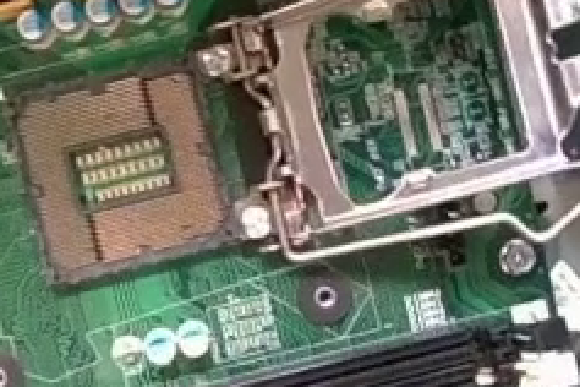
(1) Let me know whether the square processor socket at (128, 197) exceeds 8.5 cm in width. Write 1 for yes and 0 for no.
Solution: 0
